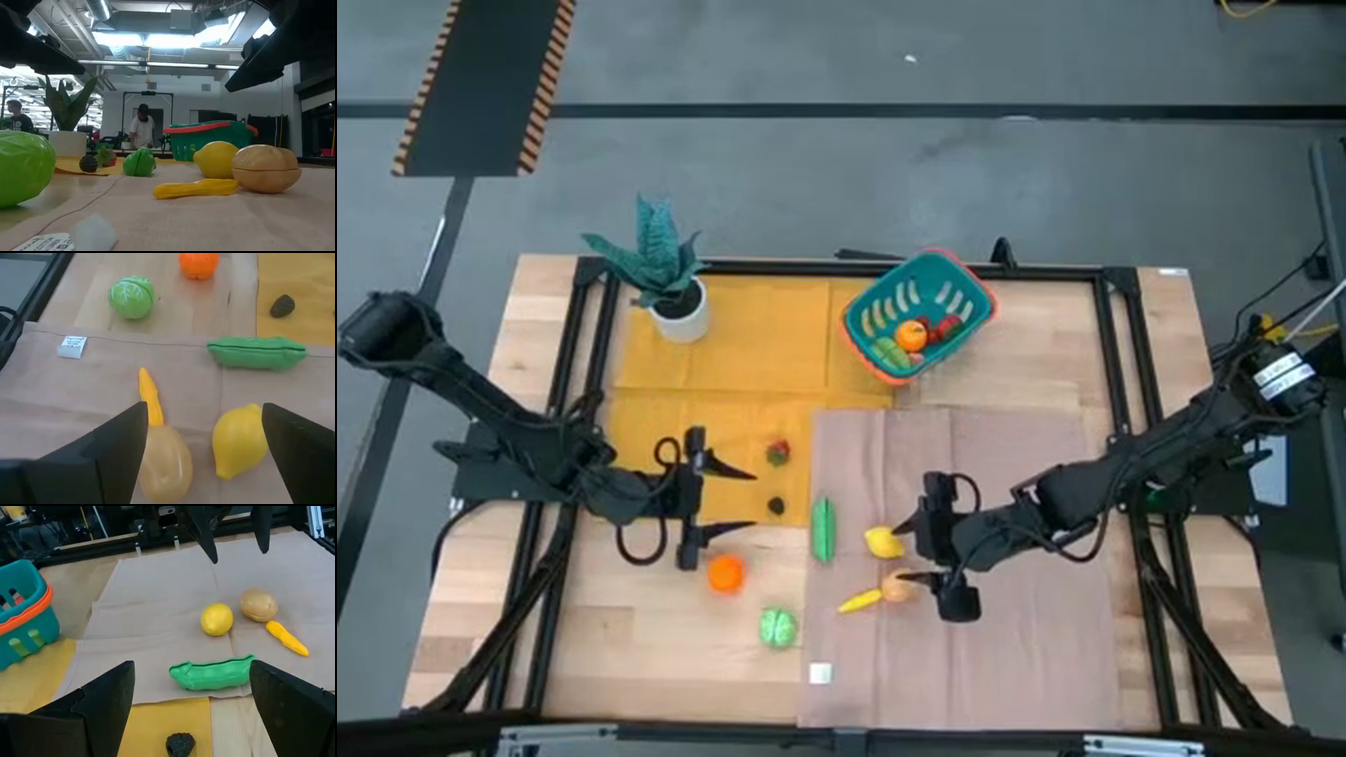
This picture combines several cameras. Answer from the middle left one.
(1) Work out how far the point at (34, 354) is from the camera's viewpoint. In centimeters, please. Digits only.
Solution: 26.0
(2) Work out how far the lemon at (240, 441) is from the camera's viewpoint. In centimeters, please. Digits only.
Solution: 16.1
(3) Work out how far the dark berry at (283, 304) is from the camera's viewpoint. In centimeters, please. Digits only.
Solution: 25.1
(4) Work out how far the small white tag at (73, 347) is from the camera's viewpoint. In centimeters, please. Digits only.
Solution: 26.1
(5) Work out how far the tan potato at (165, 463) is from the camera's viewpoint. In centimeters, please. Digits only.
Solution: 16.1
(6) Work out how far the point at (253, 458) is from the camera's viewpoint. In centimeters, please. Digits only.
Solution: 16.1
